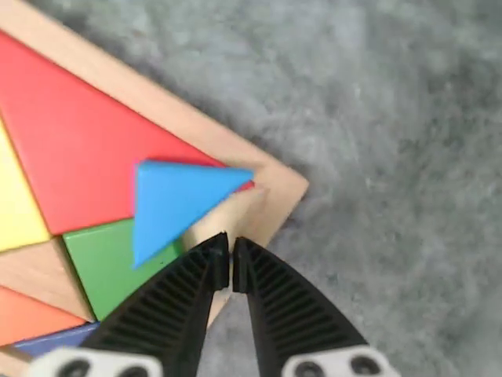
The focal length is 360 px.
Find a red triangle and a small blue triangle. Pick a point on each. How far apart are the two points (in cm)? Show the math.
Red triangle: pixel (86, 150), depth ≈ 11.2 cm
Small blue triangle: pixel (176, 204), depth ≈ 11.5 cm
Difference in the image plane ≈ 3.2 cm
Depth difference = 11.5 − 11.2 = 0.3 cm
Distance = √(difference in the image plane² + depth difference²) = √(3.2² + 0.3²) = 3.2 cm
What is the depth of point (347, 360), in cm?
7.5
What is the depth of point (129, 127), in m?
0.111
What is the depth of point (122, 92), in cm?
10.9
